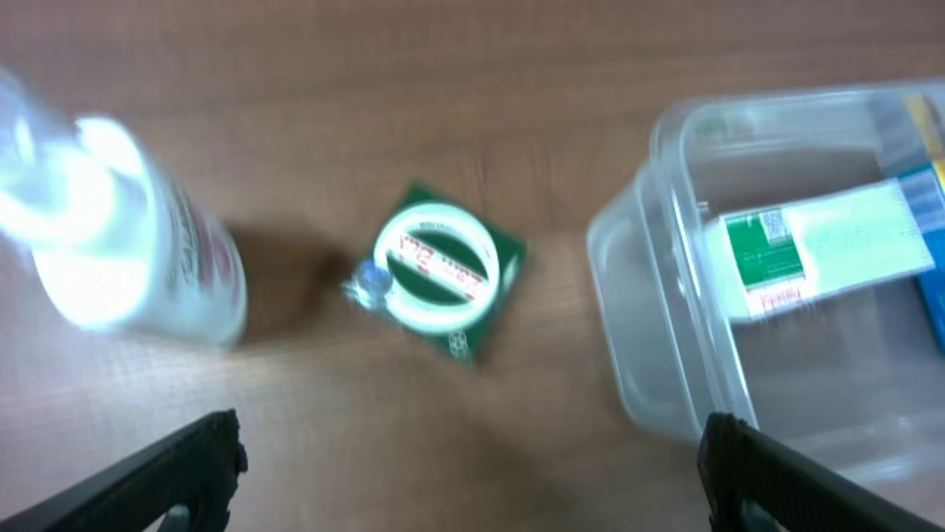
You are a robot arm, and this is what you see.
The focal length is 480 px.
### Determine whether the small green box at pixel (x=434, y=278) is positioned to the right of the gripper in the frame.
no

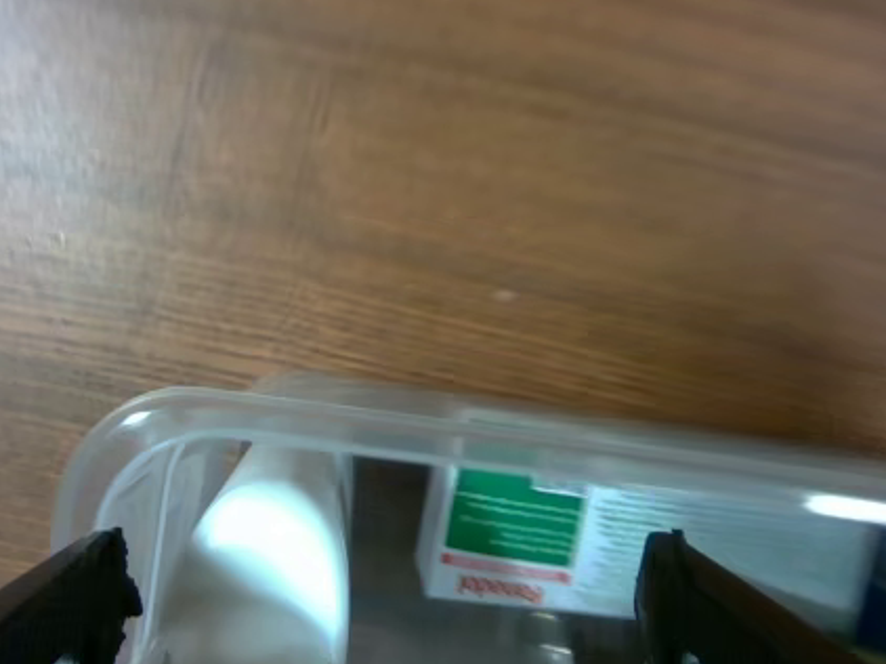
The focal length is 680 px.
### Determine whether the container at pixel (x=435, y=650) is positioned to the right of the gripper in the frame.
yes

